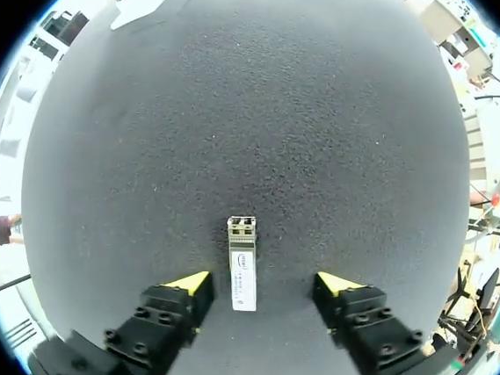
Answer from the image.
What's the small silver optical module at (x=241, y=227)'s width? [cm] It's about 1.3 cm across.
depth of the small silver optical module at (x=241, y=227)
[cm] Approximately 8.9 cm.
